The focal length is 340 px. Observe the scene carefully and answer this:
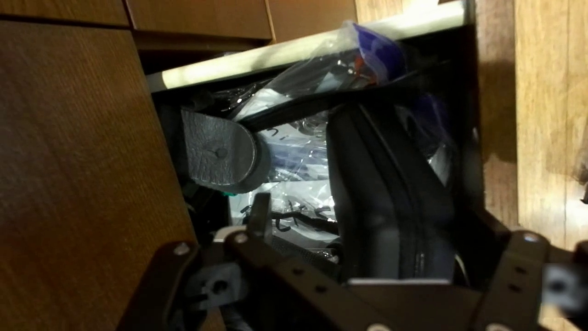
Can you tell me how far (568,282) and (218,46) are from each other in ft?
0.99

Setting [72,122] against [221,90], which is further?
[221,90]

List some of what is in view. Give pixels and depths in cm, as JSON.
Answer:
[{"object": "grey-black case", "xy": [218, 154], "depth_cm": 26.9}, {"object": "black bag", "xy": [386, 184], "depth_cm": 16.8}]

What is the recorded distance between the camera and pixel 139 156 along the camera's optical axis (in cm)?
20.6

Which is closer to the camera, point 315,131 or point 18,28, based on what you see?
point 18,28

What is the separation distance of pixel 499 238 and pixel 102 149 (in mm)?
192

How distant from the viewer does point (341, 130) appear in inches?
7.83

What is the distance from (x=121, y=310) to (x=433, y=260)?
0.16m

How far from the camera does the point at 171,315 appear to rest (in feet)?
0.27

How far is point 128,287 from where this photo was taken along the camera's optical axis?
0.19 metres

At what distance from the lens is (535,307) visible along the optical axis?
3.01 inches

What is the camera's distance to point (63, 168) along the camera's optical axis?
16.2cm

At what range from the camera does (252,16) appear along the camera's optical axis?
0.38 metres

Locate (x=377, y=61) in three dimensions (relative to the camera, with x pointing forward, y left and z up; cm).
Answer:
(17.4, -4.2, 5.5)

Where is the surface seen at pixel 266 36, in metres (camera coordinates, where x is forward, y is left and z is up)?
(0.404, 0.035, 0.158)

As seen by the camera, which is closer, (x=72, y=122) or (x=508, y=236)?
(x=508, y=236)

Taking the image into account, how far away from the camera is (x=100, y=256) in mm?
175

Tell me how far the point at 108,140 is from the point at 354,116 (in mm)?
141
